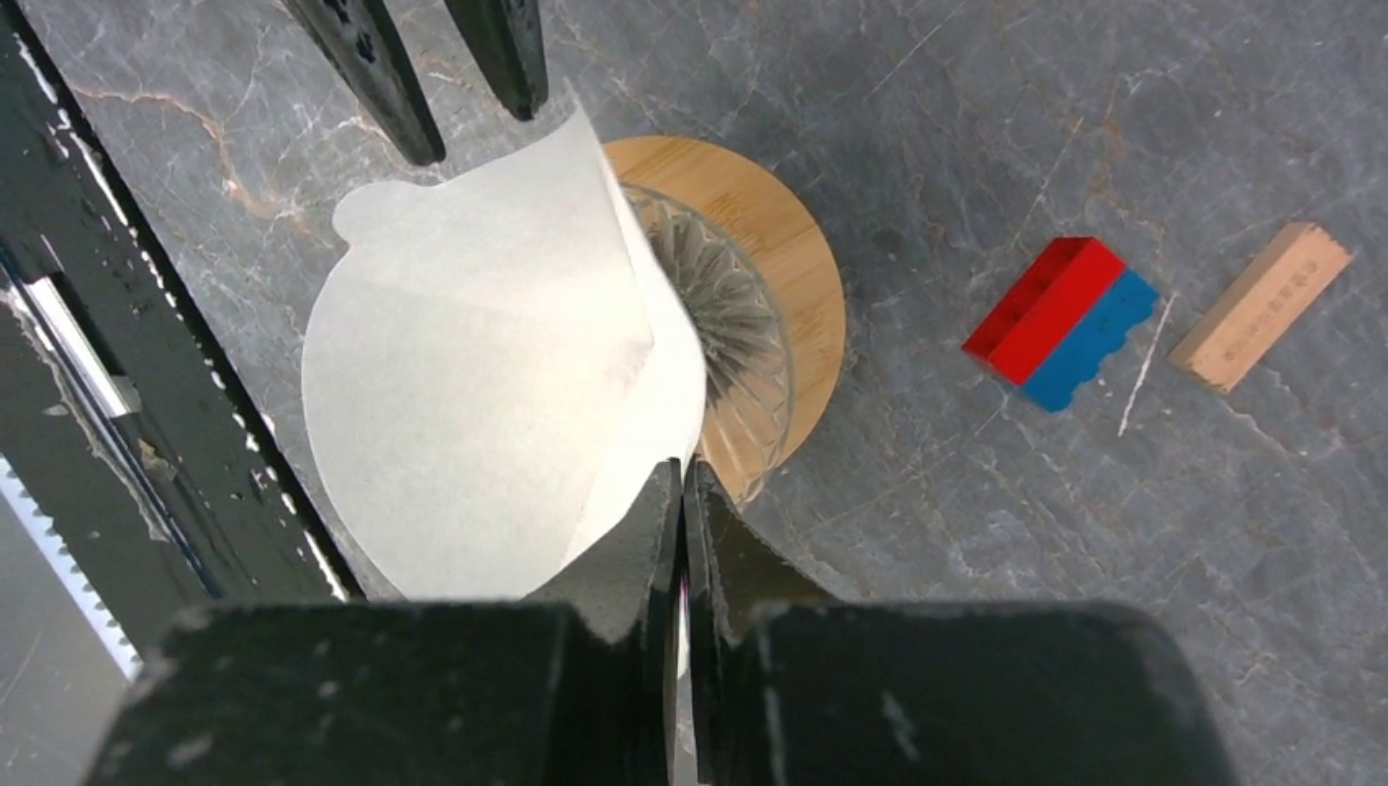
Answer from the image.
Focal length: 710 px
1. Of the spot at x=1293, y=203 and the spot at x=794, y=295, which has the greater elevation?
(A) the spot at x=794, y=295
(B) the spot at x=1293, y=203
(A)
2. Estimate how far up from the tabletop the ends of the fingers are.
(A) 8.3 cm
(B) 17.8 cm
(B)
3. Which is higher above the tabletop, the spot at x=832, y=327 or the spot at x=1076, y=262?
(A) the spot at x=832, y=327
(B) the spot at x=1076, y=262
(A)
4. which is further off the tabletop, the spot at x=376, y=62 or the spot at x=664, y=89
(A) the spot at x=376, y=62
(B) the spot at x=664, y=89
(A)
